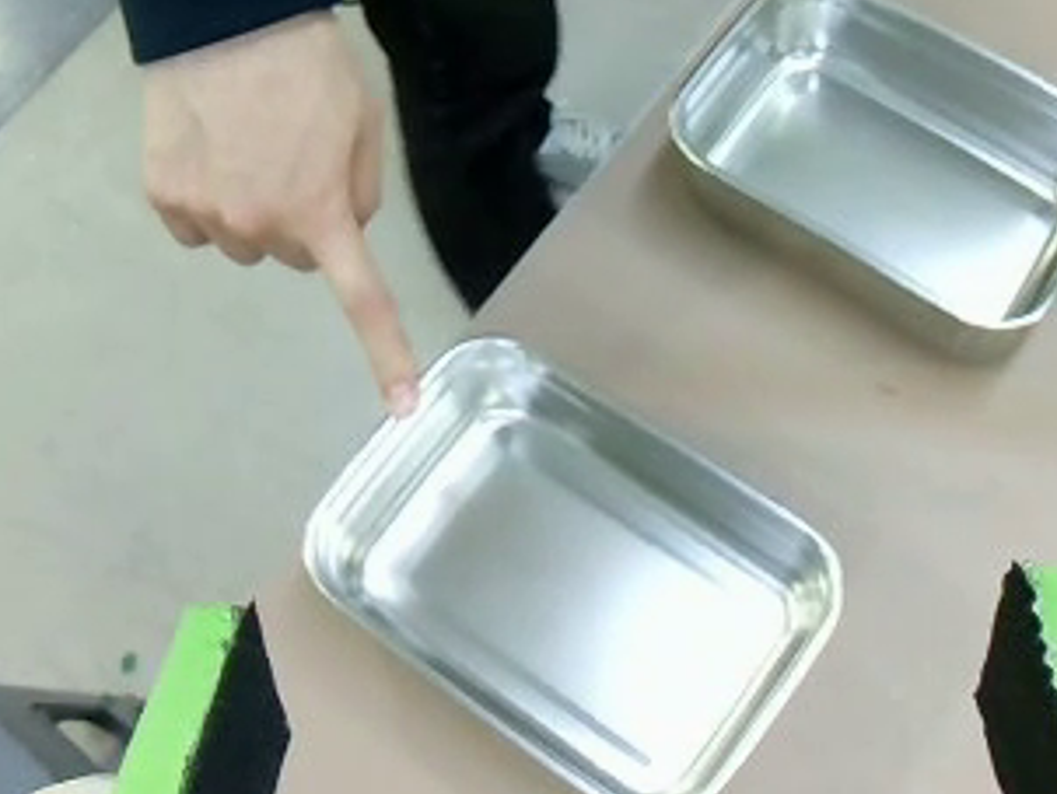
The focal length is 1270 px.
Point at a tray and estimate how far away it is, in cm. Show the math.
Position in the image: (575, 571)
Opposite edges: (477, 709), (667, 440)
Span in pixels = sqrt((667 - 477)**2 + (709 - 440)**2) = 329 px
Physical span ~ 12.9 cm
Distance = focal length * physical span / span in pixels = 1270 * 12.9 / 329 = 49.8 cm
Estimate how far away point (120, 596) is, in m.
1.454
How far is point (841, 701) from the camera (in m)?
0.480
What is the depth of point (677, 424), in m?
0.539
